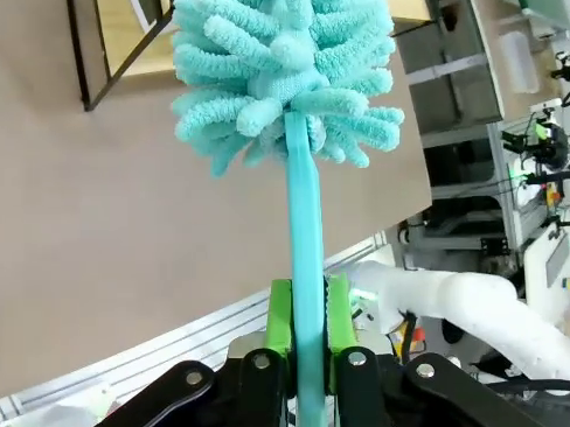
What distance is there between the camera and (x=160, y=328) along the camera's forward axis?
646mm

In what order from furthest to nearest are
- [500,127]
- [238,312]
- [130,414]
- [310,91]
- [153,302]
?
[500,127]
[238,312]
[153,302]
[310,91]
[130,414]

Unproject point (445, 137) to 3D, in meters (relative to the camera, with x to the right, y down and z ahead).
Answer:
(0.803, -0.373, 1.986)

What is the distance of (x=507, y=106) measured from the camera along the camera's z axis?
1.648m

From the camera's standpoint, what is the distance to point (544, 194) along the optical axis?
1.966 m

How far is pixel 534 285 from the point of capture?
1.797 m

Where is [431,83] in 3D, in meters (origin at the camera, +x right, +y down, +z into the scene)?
(1.022, -0.889, 2.719)

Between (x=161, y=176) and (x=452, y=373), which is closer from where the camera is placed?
(x=452, y=373)

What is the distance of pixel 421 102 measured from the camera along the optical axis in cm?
264.6

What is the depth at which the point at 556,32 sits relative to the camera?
2001 mm

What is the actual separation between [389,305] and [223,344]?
0.414 m

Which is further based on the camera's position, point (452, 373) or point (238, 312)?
point (238, 312)

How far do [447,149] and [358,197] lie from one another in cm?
183.2

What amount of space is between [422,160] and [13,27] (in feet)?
3.155

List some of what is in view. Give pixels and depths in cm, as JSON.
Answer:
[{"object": "duster", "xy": [284, 35], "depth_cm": 10.8}]

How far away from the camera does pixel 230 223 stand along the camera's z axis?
728 mm

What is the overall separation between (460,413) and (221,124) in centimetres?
10.1

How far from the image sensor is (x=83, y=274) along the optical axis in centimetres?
57.4
